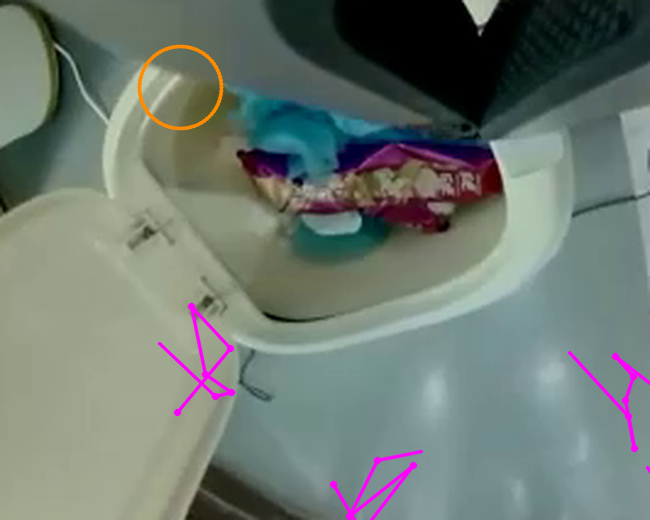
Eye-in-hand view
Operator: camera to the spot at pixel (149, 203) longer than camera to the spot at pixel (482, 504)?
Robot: no
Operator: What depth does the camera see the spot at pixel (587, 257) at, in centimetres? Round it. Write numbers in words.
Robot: fifty-five centimetres
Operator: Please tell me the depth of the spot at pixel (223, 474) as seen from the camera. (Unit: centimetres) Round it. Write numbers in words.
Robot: one hundred eighty-nine centimetres
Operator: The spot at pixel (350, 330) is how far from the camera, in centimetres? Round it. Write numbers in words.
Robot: twenty-seven centimetres
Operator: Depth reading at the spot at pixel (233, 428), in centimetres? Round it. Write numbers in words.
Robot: one hundred forty-eight centimetres
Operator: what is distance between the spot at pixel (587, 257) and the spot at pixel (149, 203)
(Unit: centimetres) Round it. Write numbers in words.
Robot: sixty-five centimetres
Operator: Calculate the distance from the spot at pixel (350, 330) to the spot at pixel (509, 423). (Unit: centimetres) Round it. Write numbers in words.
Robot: ninety centimetres
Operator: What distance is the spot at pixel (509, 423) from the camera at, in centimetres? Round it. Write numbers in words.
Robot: eighty-nine centimetres
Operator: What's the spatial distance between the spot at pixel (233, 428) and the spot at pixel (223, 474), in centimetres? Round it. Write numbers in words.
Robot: sixty-five centimetres
